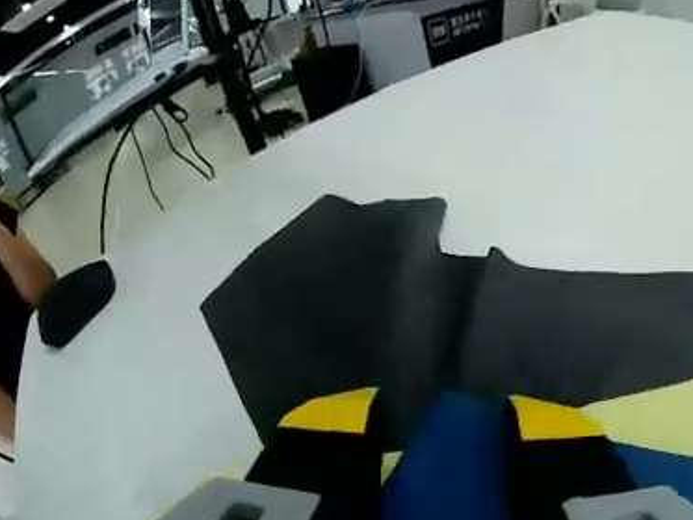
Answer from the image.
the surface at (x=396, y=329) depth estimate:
6.6 inches
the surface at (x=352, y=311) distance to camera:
7.4 inches
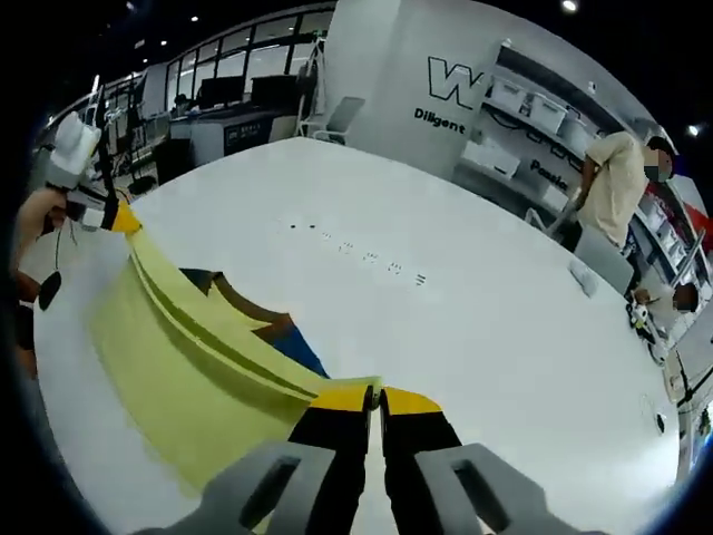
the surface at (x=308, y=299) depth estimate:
11.1 inches
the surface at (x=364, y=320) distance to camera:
10.9 inches
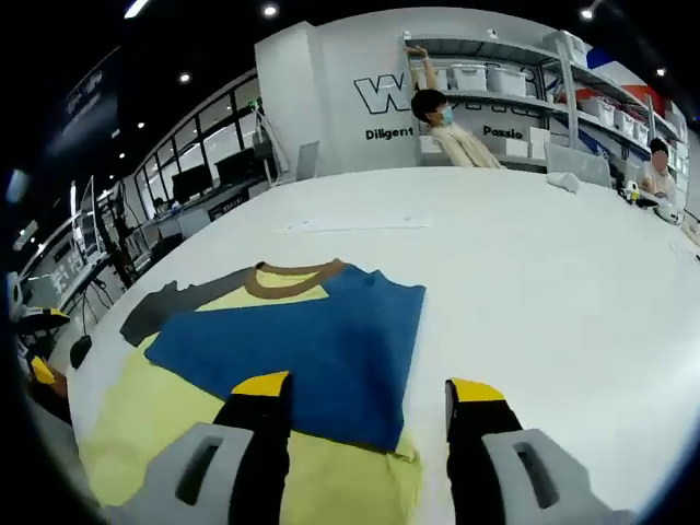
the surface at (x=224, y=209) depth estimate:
75.3 inches
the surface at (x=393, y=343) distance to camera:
6.3 inches
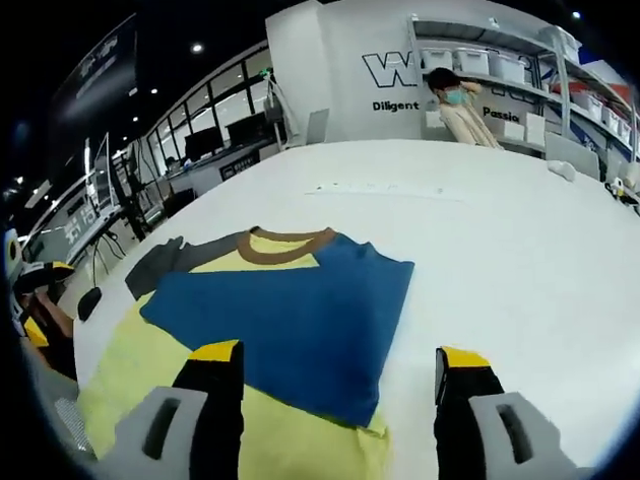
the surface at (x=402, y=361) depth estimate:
4.7 inches
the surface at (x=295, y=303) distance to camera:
7.1 inches
